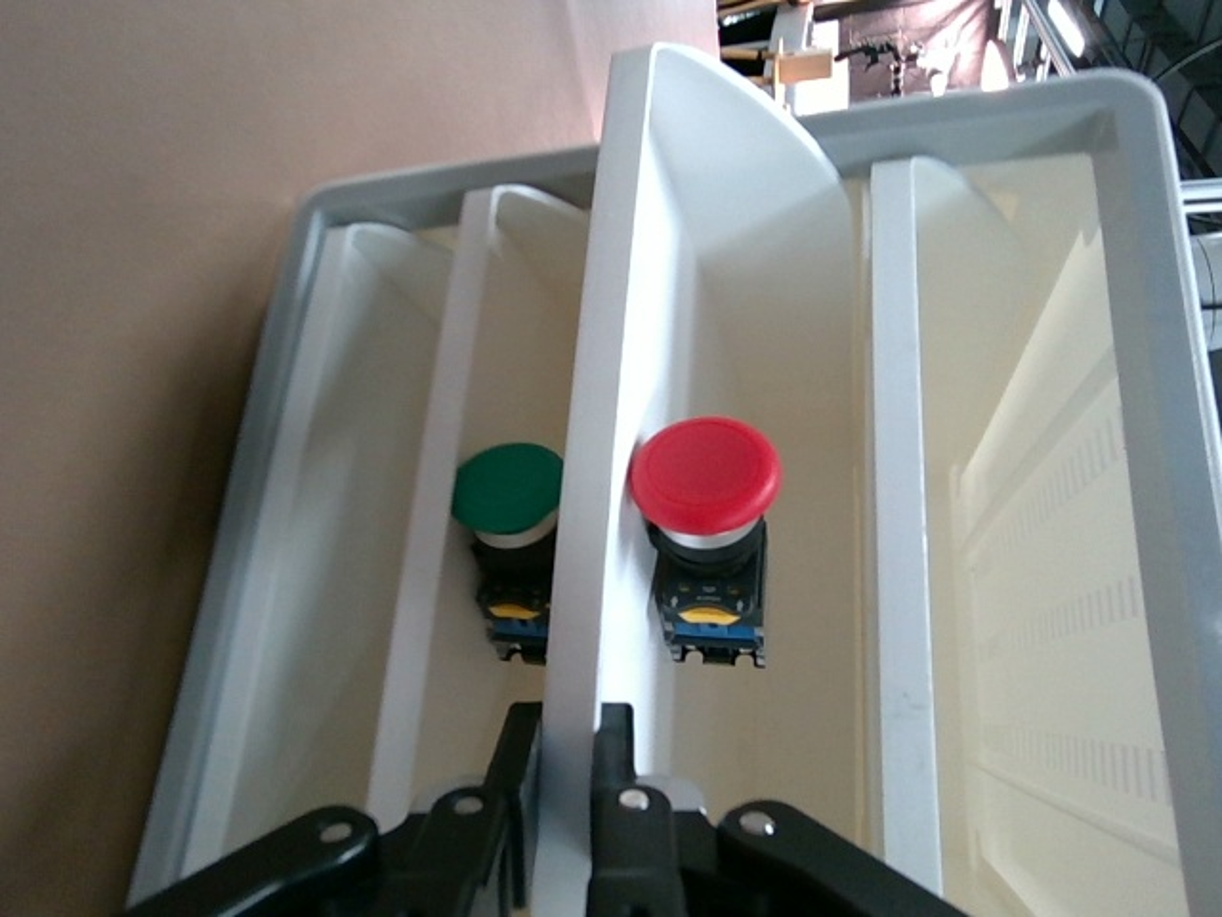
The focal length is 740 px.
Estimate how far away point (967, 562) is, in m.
0.468
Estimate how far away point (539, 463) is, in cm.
23.5
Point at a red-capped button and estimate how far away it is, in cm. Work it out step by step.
Location: (707, 476)
Edges: (629, 475), (779, 475)
Apparent size = 779 - 629 = 150 px
Physical size ≈ 3.5 cm
Depth = focal length * physical size / apparent size = 740 * 3.5 / 150 = 17.3 cm
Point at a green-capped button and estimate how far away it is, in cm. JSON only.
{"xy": [506, 488], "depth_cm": 22.9}
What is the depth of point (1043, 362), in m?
0.302
